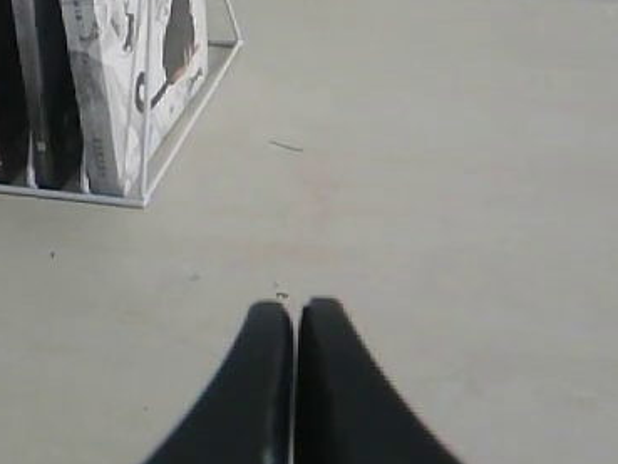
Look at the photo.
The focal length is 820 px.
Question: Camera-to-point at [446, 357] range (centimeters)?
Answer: 36.3

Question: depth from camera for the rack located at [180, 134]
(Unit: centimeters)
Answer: 50.2

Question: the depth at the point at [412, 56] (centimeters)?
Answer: 57.4

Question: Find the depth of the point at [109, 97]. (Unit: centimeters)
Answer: 40.9

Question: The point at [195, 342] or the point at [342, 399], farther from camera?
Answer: point at [195, 342]

